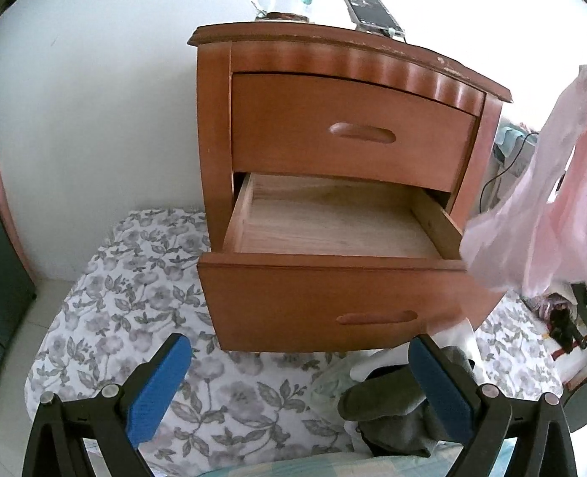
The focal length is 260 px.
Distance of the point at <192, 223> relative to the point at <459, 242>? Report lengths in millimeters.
approx. 689 mm
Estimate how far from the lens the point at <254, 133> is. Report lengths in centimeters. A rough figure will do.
approx. 34 cm
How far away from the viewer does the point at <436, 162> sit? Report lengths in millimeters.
approx. 367 mm
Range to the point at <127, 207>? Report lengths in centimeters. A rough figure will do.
approx. 81 cm
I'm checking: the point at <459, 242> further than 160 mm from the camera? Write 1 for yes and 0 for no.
1
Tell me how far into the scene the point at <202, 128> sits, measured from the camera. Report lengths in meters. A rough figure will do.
approx. 0.33 m
